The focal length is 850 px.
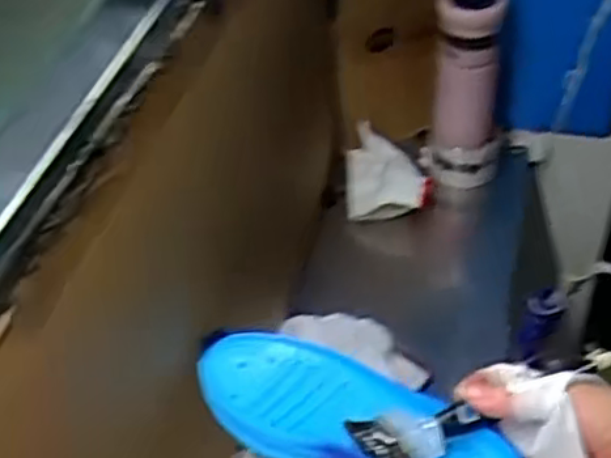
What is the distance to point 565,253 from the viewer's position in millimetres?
1165

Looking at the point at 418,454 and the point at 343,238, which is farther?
the point at 343,238

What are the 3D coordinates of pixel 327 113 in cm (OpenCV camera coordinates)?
(2.7, -13.8, 100.7)

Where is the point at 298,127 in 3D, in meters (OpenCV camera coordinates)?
(-0.007, -0.117, 0.973)

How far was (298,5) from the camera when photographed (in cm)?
81.0

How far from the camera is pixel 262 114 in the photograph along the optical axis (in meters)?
0.89

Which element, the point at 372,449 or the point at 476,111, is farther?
the point at 476,111

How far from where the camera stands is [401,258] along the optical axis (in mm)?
1037

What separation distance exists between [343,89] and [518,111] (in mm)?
227

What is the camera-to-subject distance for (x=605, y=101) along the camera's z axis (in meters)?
1.05

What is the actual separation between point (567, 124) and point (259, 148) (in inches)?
16.09

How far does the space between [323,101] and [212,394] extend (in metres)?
0.49

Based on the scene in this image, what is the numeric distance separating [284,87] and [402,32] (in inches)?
7.66

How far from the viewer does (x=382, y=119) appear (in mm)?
1089

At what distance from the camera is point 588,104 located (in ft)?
3.44

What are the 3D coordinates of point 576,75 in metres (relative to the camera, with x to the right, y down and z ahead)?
(0.328, -0.186, 1.033)

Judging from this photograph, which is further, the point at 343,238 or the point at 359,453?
the point at 343,238

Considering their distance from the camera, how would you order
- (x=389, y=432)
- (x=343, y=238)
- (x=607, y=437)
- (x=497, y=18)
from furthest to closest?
(x=343, y=238) → (x=497, y=18) → (x=389, y=432) → (x=607, y=437)

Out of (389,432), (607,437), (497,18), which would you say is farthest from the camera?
(497,18)

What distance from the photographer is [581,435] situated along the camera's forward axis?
0.47 metres

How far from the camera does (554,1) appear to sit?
1.03 m

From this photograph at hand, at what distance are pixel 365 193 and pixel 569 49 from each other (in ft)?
0.99

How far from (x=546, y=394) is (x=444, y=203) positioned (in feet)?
1.86
